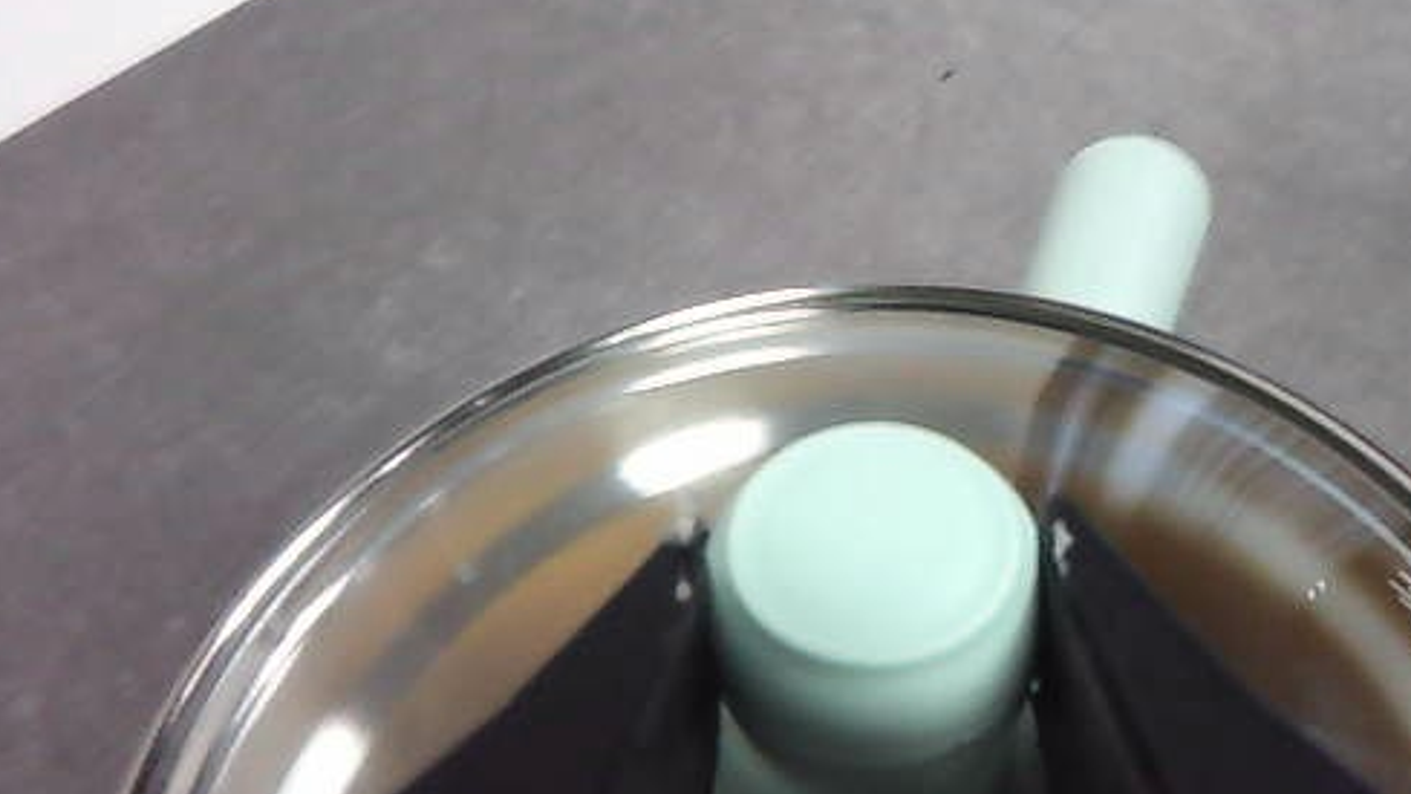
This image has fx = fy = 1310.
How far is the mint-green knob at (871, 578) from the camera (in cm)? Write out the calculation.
Actual size ≈ 3.1 cm
Opposite edges: (871, 422), (871, 766)
Size in the image = 766 - 422 = 344 px
Depth = focal length × actual size / size in the image = 1310 × 3.1 / 344 = 11.8 cm
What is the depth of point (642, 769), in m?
0.086
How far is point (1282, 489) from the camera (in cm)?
17.5
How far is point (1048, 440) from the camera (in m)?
0.183
